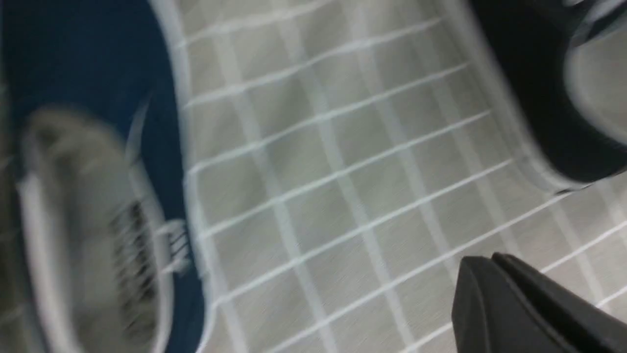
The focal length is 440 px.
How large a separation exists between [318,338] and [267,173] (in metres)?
0.106

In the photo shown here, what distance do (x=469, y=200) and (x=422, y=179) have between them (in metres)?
0.037

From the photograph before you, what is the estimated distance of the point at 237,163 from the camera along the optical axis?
0.282 m

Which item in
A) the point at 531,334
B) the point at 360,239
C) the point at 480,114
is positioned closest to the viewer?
the point at 531,334

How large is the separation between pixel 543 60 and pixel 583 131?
0.059 meters

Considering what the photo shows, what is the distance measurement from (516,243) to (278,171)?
173 mm

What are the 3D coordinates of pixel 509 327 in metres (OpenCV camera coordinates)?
(0.038, 0.028, 0.086)

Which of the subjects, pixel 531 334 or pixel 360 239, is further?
pixel 360 239

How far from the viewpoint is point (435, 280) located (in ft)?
0.952

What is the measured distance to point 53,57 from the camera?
25.5 centimetres

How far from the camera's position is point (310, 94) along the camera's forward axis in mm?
304

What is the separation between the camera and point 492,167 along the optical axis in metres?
0.320

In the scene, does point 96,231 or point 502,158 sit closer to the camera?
point 96,231

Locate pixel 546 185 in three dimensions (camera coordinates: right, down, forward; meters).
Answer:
(0.166, 0.003, 0.320)

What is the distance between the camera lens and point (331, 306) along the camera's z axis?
0.272 metres

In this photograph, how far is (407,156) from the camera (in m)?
0.308

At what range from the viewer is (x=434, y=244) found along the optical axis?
29.6 centimetres

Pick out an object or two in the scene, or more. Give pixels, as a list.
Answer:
- navy shoe (97, 58)
